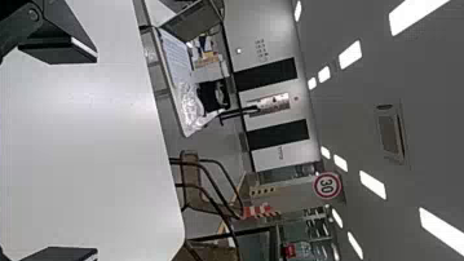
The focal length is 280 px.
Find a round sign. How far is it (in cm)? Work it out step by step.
Position in the image: (327, 184)
Endpoints: (314, 190), (340, 181)
Size in pixels = √((340 - 314)² + (190 - 181)²) = 28 px
Real size ≈ 45.2 cm
Distance from the camera = focal length × real size / size in pixels = 280 × 45.2 / 28 = 452.0 cm
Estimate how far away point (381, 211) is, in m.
5.054
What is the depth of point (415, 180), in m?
3.544
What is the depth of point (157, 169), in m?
0.607
